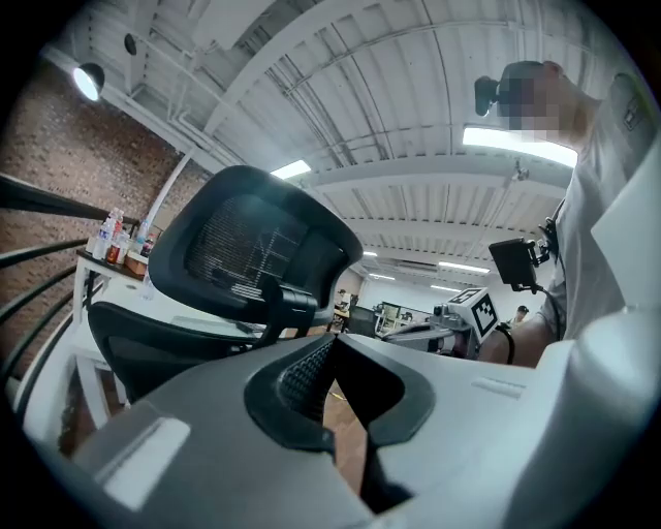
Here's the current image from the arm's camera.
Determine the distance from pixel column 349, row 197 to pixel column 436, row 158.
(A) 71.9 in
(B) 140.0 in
(A) 71.9 in
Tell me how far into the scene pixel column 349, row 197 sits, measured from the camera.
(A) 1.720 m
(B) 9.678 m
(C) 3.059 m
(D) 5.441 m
(C) 3.059 m
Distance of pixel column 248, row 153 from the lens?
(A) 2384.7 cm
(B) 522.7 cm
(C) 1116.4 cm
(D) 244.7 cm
(D) 244.7 cm
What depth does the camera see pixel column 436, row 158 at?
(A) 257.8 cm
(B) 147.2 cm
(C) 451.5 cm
(B) 147.2 cm
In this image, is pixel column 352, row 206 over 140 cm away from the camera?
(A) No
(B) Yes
(B) Yes
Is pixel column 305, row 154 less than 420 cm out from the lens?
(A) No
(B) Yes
(B) Yes
